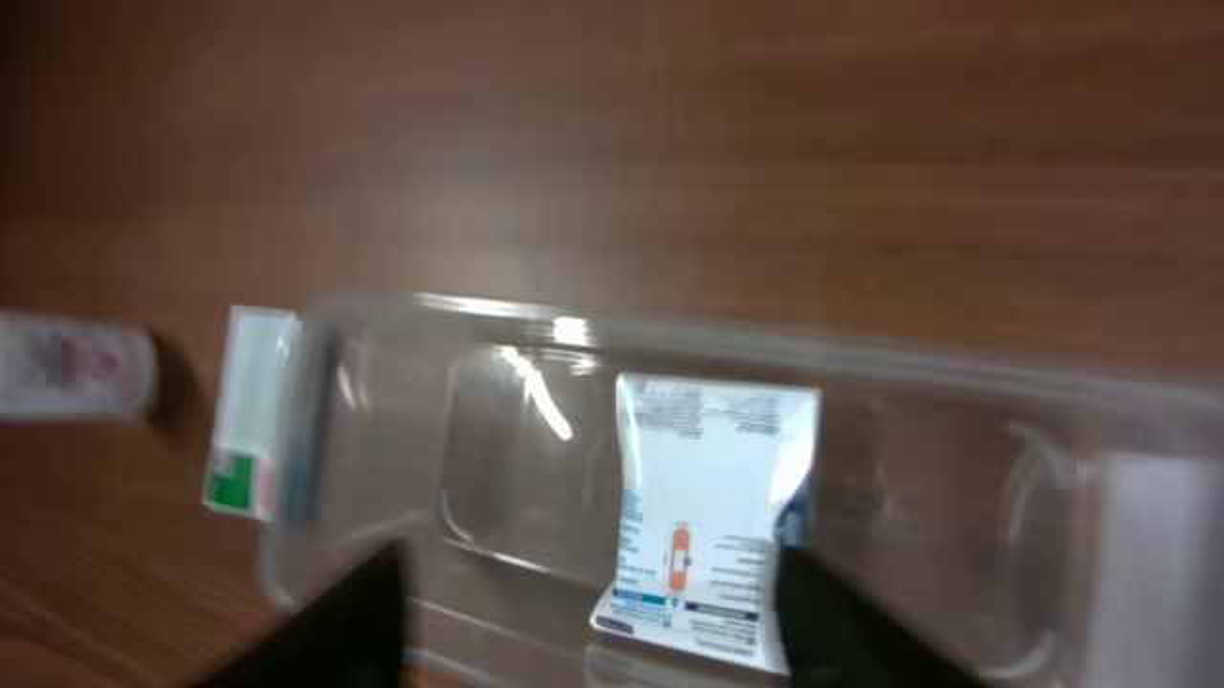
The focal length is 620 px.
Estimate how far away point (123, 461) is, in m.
0.419
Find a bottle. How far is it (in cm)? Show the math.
Position in the image: (79, 364)
Opposite edges: (79, 322), (79, 419)
Size in pixels = 419 - 322 = 97 px
Real size ≈ 6.2 cm
Depth = focal length · real size / size in pixels = 620 · 6.2 / 97 = 39.6 cm
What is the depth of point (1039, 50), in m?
0.253
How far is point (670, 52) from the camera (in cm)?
31.1
